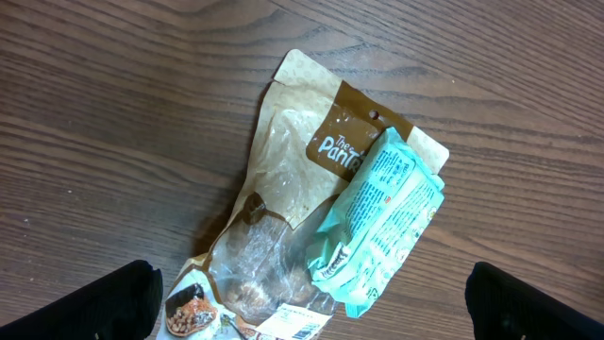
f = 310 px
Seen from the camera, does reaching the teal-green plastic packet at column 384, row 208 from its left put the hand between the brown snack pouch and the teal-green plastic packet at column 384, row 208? yes
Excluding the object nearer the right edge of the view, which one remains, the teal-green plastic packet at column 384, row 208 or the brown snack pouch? the brown snack pouch
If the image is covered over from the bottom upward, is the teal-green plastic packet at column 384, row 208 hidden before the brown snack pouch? no
